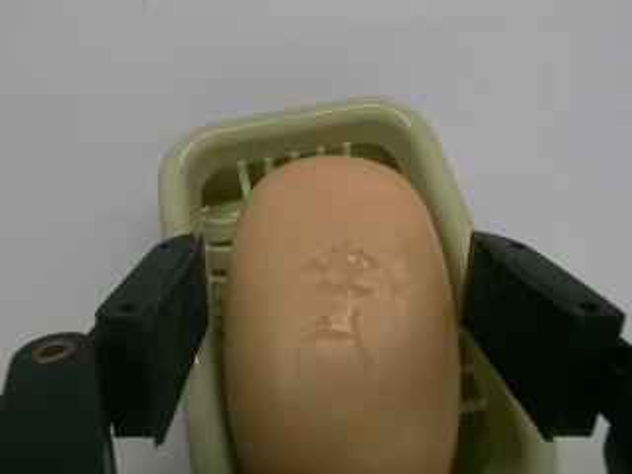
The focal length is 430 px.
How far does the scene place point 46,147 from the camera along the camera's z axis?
0.16m

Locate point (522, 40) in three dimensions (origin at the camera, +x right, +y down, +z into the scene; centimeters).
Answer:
(8.9, -8.5, 19.0)

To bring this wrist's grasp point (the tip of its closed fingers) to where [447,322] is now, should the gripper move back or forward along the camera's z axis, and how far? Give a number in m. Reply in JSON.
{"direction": "back", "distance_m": 0.028}

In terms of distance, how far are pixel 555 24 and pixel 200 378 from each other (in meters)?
0.21

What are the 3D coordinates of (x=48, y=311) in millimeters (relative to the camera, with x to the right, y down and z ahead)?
(-89, 25, 137)

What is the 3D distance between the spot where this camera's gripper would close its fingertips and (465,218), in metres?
0.04

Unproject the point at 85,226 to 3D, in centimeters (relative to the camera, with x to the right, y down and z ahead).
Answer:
(-8.2, -0.4, 14.9)

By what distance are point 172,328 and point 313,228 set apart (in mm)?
33

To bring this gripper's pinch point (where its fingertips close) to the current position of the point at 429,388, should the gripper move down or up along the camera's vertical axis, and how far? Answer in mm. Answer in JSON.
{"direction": "down", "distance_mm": 20}

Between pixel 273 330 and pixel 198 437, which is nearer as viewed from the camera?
pixel 273 330

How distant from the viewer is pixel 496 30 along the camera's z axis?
19.2 centimetres

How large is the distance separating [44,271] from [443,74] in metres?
0.17

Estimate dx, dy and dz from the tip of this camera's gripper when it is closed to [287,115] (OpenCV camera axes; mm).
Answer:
(-12, -45, 18)

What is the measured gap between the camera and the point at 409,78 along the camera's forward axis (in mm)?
180

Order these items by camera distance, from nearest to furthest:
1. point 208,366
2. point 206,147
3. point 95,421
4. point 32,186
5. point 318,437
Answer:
point 95,421, point 318,437, point 208,366, point 206,147, point 32,186

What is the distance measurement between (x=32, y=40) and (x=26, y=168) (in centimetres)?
6.5

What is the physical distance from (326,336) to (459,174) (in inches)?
4.31

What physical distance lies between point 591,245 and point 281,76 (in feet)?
0.44

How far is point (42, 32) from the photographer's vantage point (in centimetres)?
18.0

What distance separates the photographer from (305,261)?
8.3 centimetres

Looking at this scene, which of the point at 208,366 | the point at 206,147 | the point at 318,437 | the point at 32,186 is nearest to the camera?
the point at 318,437

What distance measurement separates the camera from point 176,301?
0.07 meters

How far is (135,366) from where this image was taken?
0.07 m

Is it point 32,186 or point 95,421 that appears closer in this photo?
point 95,421

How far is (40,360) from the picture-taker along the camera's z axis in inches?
2.36

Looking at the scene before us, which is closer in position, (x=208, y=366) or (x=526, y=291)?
(x=526, y=291)

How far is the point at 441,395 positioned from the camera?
0.263 ft
